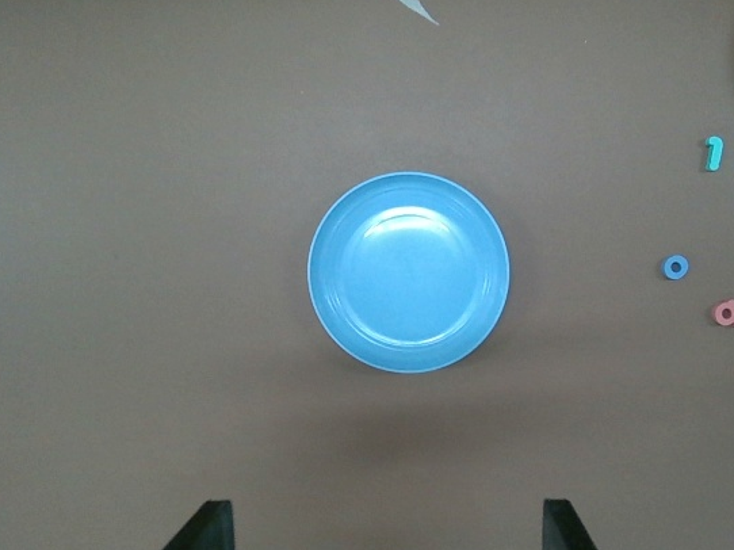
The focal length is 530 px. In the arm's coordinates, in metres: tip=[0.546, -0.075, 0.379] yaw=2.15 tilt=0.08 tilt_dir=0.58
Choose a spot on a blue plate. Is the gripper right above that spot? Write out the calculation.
Blue plate: pixel (408, 266)
Where the gripper would land: (412, 310)
Gap right in the picture ~ -0.004 m
Gap up in the picture ~ 0.045 m
Picture right, in the arm's axes = (cos(yaw), sin(yaw)) = (cos(2.15), sin(2.15)) = (-0.547, 0.837)
Picture up, in the arm's axes = (-sin(yaw), cos(yaw)) = (-0.837, -0.547)
Move = gap right * picture right + gap up * picture up = -0.004 * (-0.547, 0.837) + 0.045 * (-0.837, -0.547) = (-0.035, -0.028) m
Target = tip + move = (0.546, -0.075) + (-0.035, -0.028) = (0.511, -0.103) m
Distance to move = sqrt((-0.035)**2 + (-0.028)**2) = 0.045 m
Lined up (within 0.02 m)? 0.045 >= 0.02, so no
